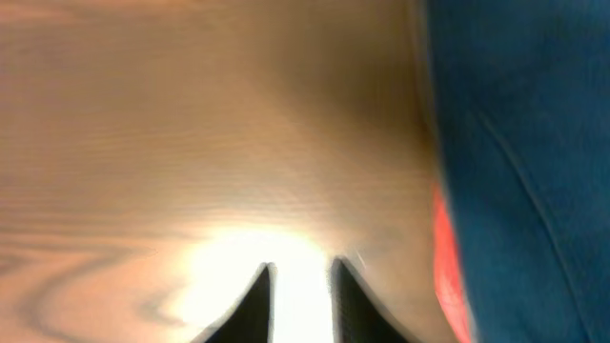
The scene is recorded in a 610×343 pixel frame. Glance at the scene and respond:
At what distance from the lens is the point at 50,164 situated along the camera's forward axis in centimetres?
22.1

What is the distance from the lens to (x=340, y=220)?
0.215m

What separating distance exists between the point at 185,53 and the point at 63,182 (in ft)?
0.421

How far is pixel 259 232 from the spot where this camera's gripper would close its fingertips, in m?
0.127

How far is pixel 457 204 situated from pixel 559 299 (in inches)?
3.23

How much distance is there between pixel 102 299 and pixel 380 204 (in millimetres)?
214

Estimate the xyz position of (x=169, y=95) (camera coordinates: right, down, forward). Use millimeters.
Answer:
(-93, -52, 215)

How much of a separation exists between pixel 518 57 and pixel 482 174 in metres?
0.071

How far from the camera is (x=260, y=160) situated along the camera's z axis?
0.706 ft

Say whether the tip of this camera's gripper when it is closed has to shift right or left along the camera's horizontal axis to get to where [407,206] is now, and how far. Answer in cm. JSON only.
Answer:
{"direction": "right", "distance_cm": 7.3}

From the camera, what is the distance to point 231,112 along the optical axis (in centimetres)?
21.4

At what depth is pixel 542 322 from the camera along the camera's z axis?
190mm

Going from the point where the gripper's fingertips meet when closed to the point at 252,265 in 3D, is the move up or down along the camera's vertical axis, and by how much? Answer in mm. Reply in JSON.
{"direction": "down", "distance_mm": 33}

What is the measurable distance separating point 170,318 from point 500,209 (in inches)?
9.39

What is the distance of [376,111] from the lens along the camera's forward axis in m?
0.210

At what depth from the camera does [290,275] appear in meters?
0.219

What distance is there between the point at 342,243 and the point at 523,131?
0.132 m

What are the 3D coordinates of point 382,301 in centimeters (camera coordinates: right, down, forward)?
(5.7, 9.3, 21.7)

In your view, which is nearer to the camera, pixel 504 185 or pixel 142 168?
pixel 504 185

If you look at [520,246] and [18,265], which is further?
[18,265]

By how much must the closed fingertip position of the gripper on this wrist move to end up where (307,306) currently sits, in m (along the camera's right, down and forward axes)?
(0.004, 0.062, 0.125)

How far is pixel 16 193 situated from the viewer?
8.78 inches

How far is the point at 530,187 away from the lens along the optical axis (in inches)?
7.32

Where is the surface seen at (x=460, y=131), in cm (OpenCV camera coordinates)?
(10.1, -2.4, 19.6)
